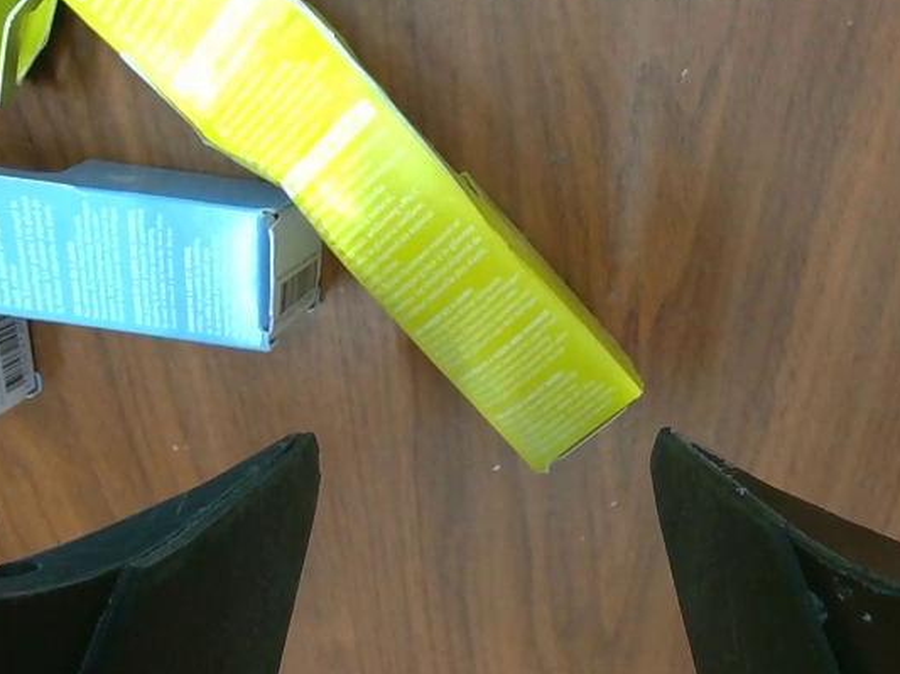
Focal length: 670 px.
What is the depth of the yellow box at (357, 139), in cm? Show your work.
Real span ≈ 2.8 cm
Edge pixels: (294, 204), (392, 104)
Span in pixels = √((392 − 294)² + (204 − 104)²) = 140 px
Depth = focal length × real span ÷ span in pixels = 670 × 2.8 ÷ 140 = 13.4 cm
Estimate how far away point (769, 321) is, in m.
0.180
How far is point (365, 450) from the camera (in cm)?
20.3
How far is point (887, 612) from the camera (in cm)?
6.1
